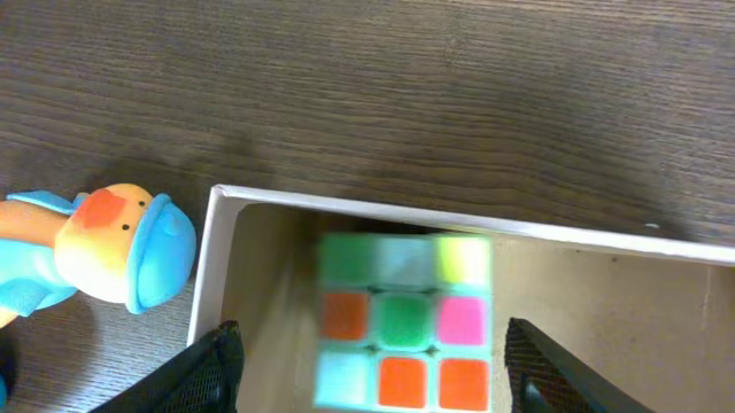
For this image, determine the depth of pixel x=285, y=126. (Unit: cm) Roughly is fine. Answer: 20 centimeters.
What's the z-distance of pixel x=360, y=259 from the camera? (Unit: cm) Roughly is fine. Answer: It's 12 centimeters away.
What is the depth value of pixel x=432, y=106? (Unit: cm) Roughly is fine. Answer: Depth: 19 centimeters.
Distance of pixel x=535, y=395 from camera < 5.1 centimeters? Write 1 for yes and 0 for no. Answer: 0
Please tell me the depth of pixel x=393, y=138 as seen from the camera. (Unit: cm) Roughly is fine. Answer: It's roughly 19 centimeters from the lens.
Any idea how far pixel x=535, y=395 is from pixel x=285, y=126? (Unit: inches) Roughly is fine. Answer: Roughly 6 inches.
